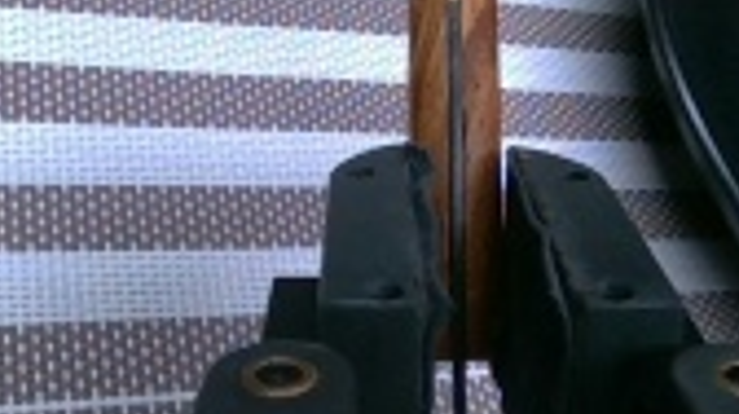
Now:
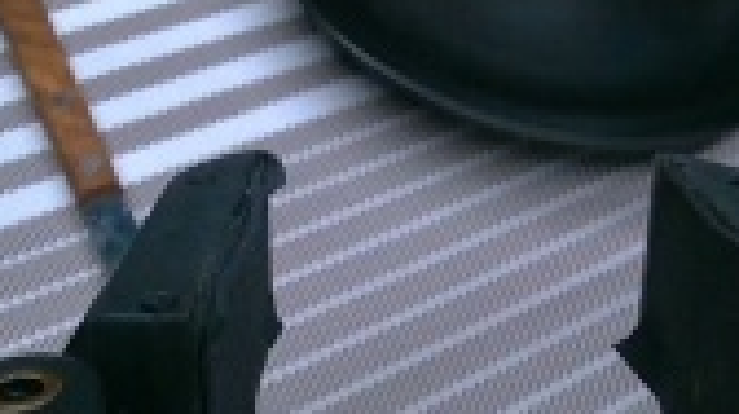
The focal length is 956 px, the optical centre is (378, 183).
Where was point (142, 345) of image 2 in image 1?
on the gripper
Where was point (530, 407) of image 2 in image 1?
out of view
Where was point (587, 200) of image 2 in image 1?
out of view
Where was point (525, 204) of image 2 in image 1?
out of view
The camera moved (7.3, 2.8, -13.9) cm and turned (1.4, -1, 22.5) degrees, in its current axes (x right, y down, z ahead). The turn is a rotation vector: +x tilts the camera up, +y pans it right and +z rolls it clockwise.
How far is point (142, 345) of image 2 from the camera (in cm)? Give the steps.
In image 1: it moves with the camera, so can't triangulate
Estimated depth: about 7.4 cm
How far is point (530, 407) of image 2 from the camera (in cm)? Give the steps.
In image 1: out of view, so can't triangulate
Estimated depth: about 25.9 cm
